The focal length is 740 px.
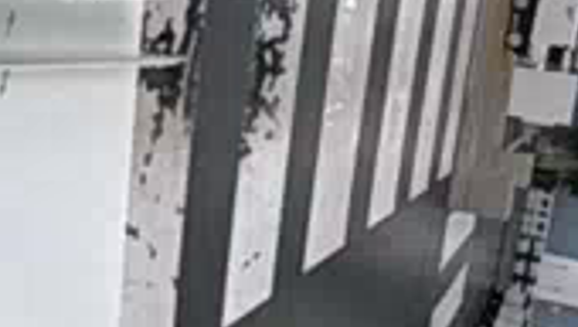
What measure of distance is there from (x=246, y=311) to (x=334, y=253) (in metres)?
0.96

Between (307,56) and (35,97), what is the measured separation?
2.43 meters

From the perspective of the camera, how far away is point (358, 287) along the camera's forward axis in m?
4.22

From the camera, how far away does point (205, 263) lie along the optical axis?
2454 mm

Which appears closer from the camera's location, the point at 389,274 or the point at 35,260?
the point at 35,260

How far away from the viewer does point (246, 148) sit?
257.0 centimetres

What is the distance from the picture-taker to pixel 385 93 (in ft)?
13.17

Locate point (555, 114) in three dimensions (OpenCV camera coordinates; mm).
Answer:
(3201, -597, 8489)

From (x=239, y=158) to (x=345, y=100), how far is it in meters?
0.99

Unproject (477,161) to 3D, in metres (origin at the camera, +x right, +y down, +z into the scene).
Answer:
(1.800, -0.017, 6.853)

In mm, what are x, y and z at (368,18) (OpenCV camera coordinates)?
(386, -684, 3492)

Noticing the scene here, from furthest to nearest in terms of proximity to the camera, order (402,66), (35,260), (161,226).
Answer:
(402,66), (161,226), (35,260)

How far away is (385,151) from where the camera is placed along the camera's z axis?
167.08 inches

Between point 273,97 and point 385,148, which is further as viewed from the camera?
point 385,148

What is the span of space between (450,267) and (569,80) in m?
2.77

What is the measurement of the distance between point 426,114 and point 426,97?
14.3 cm

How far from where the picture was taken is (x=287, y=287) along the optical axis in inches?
125.40

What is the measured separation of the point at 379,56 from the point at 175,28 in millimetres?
1885

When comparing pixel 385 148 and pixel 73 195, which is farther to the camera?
pixel 385 148

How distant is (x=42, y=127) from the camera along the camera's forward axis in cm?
54.0

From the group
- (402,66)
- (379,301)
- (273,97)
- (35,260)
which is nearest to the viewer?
(35,260)

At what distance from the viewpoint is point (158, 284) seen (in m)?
2.22

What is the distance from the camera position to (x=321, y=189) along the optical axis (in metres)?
3.34
